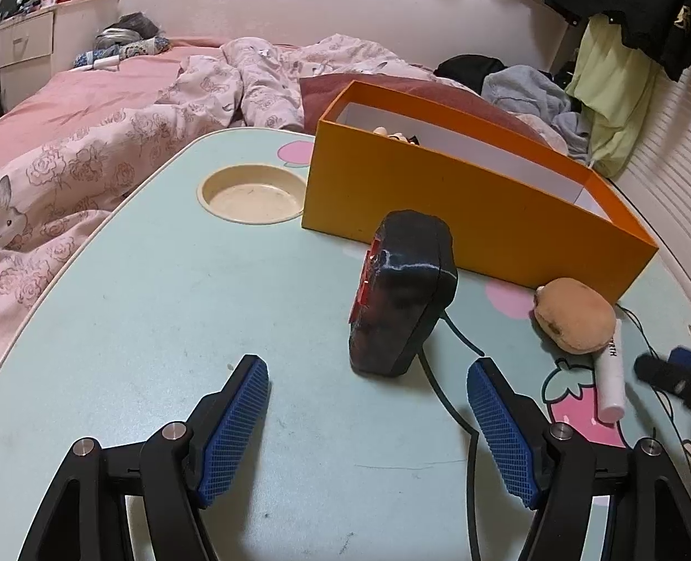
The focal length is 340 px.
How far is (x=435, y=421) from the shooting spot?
12.4cm

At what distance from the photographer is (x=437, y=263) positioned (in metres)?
0.10

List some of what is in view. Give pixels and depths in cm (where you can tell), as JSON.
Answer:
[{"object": "orange box", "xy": [457, 214], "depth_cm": 17.4}, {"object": "tan plush toy", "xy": [575, 316], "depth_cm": 15.1}, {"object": "pale green bed table", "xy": [158, 336], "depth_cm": 12.4}, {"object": "pink quilt", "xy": [36, 169]}, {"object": "white tube", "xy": [611, 373], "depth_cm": 13.8}]

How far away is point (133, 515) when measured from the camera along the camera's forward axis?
0.07 meters

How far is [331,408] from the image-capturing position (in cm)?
12.1

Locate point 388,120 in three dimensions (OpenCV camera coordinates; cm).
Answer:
(3.4, -13.2, 25.8)

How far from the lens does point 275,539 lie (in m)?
0.08

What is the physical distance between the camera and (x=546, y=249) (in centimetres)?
17.8

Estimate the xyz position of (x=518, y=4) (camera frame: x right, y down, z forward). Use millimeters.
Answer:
(653, -1079, 863)

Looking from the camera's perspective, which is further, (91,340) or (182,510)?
(91,340)

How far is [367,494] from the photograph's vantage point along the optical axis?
9.9cm

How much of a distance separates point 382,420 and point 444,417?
0.03 meters

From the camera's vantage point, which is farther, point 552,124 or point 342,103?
point 552,124

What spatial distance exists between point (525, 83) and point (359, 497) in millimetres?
1229

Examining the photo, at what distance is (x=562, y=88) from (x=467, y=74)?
367 millimetres

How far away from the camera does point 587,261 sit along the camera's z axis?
17.7cm

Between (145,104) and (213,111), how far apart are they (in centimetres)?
32.7

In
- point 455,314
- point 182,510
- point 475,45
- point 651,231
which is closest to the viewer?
point 182,510
